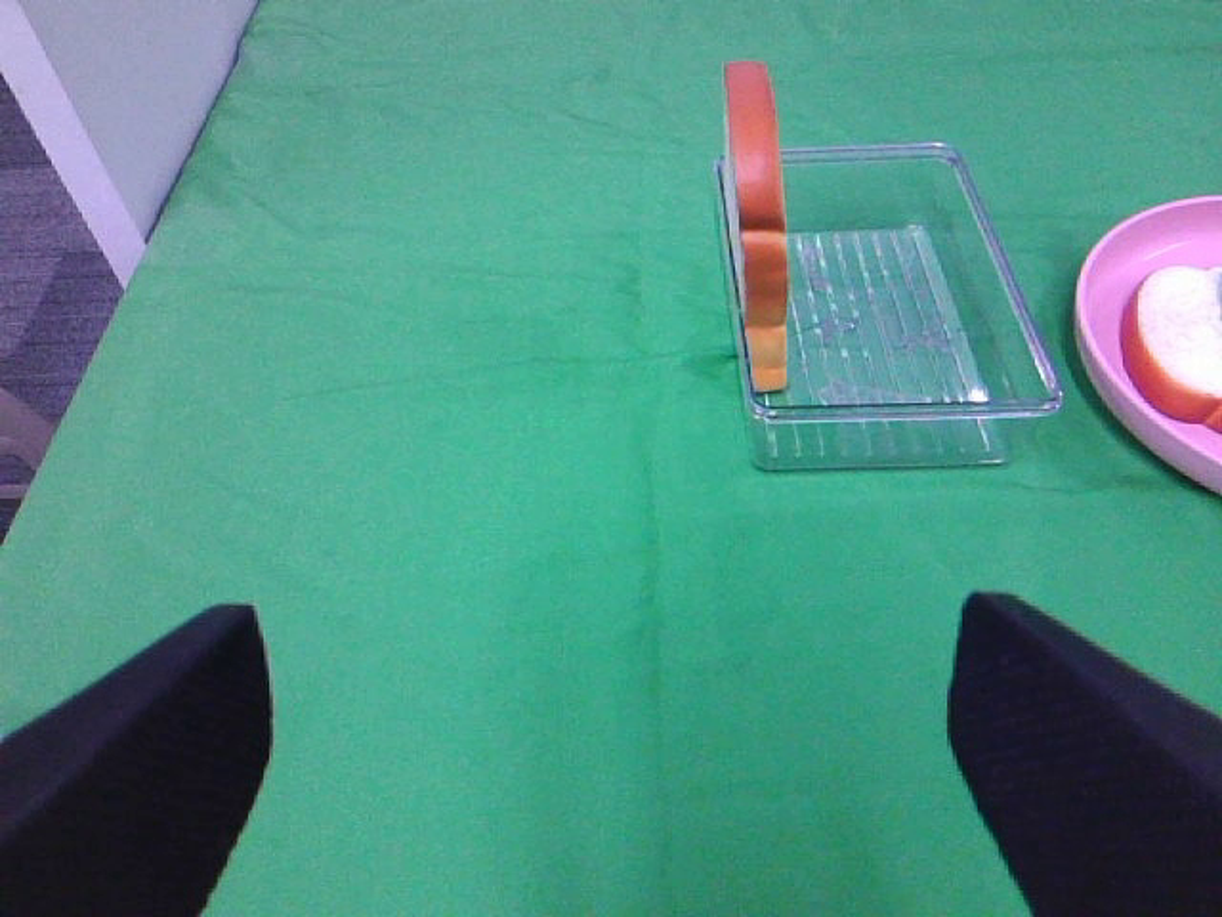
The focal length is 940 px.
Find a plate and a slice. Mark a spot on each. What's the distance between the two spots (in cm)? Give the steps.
Plate: at (1180, 230), depth ≈ 51.1 cm
Slice: at (753, 134), depth ≈ 39.8 cm
Offset in the image plane ≈ 24.7 cm
Depth offset = 51.1 − 39.8 = 11.3 cm
Distance = √(offset in the image plane² + depth offset²) = √(24.7² + 11.3²) = 27.2 cm
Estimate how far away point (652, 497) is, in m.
0.437
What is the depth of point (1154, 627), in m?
0.386
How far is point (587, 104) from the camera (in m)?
0.652
